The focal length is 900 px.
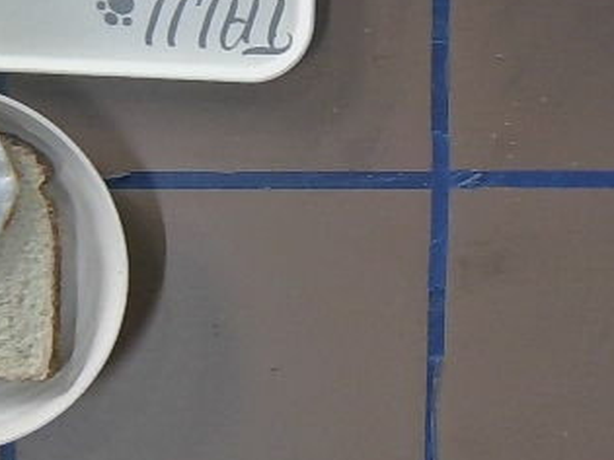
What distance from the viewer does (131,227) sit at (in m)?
0.497

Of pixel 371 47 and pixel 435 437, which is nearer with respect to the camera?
pixel 371 47

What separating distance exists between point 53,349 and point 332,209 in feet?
0.546

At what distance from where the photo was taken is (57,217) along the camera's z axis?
497 millimetres

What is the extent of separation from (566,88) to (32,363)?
12.75 inches

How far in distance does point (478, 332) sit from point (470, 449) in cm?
6.9

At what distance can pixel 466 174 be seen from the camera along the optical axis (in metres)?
0.488

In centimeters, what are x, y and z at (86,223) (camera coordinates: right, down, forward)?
(-11.6, -0.4, 49.6)

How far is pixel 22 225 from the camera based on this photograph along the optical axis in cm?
49.6

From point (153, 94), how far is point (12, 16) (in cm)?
7.9

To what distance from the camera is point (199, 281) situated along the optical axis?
0.501 m

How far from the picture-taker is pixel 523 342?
19.81 inches

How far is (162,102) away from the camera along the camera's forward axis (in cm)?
48.6

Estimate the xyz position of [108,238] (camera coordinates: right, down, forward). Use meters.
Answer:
(-0.104, 0.004, 0.493)

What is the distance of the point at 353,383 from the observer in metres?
0.509

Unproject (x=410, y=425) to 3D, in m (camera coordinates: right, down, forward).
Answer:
(0.059, 0.111, 0.512)

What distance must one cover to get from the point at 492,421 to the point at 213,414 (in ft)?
0.516

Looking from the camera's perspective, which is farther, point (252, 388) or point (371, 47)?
point (252, 388)

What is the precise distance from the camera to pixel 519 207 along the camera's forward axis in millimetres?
491

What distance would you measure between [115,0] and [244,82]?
7.7 centimetres
